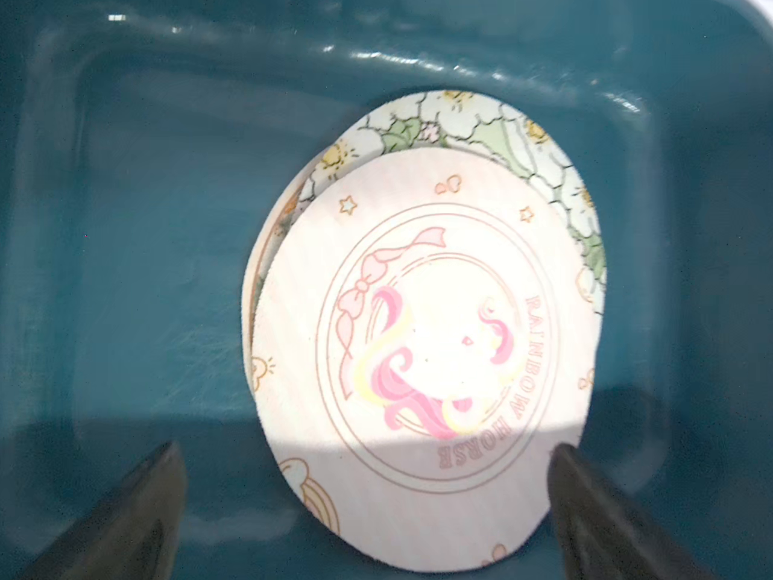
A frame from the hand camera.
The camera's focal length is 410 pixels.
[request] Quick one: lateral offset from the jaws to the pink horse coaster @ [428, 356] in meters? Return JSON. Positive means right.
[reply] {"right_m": 0.026}
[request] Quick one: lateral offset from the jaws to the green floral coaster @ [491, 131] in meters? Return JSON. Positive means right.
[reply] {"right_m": 0.062}
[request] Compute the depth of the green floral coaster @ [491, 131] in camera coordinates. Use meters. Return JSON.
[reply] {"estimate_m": 0.215}
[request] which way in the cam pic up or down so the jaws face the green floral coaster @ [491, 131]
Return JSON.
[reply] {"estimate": "up"}
